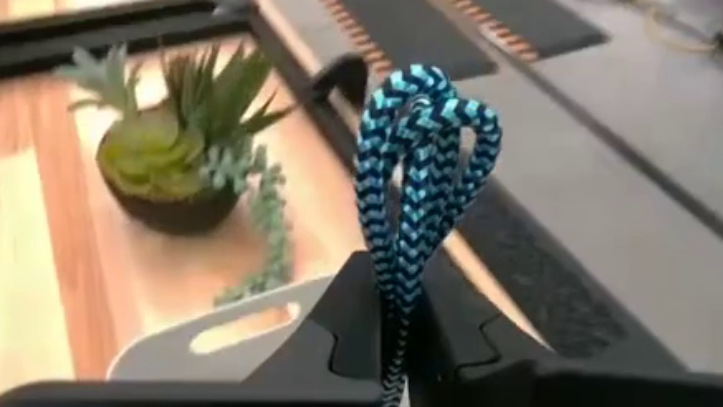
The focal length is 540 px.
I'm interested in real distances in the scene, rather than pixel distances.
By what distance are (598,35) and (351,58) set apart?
2.222 metres

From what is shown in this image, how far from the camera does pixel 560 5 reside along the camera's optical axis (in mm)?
2486

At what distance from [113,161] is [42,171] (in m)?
0.125

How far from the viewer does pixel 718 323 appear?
4.631 ft

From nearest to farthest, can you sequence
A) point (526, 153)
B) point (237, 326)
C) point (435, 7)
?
point (237, 326) → point (526, 153) → point (435, 7)

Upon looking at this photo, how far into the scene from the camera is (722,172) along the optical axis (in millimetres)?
1828

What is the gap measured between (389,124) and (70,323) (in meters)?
0.318

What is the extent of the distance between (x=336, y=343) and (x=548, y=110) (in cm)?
201.7

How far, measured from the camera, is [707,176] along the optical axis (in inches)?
71.05

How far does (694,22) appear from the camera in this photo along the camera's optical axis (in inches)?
99.22

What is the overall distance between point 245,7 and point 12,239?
329 millimetres

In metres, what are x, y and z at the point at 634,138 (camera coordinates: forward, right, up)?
(1.892, 0.930, 0.225)

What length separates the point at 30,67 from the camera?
0.476m

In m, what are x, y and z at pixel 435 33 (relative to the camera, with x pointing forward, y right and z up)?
(2.180, 0.298, 0.688)

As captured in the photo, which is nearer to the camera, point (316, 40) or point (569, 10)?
point (316, 40)

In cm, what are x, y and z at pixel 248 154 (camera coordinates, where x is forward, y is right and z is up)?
(35.0, -7.5, 3.2)

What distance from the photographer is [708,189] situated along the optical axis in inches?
69.34

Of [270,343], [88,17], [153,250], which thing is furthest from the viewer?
[88,17]

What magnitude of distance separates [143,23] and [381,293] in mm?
542

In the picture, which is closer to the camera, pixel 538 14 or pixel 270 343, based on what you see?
pixel 270 343

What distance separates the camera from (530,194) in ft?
5.356

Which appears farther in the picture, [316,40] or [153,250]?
[316,40]

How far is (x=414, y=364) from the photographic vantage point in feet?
0.238
